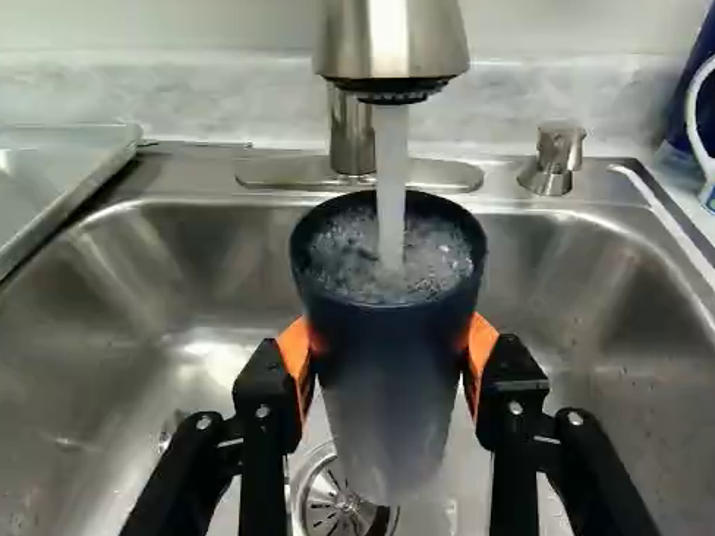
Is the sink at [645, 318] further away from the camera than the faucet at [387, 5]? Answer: Yep
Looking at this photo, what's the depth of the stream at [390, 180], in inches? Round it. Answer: ~5 inches
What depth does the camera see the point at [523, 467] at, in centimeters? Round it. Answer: ~10 centimeters
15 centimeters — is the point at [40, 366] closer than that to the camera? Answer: Nope
